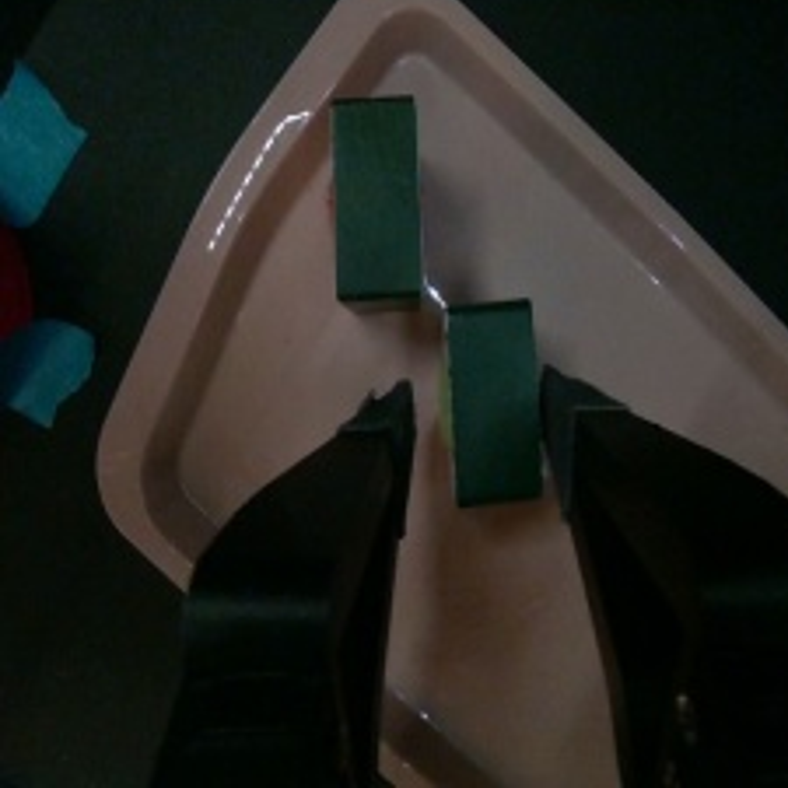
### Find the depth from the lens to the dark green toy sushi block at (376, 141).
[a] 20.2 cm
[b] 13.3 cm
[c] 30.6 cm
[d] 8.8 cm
b

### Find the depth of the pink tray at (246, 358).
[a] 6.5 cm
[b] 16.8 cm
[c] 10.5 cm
b

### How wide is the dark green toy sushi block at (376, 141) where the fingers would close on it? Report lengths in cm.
1.9 cm

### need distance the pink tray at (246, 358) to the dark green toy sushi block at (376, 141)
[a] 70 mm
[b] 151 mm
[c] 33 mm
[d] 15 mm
a

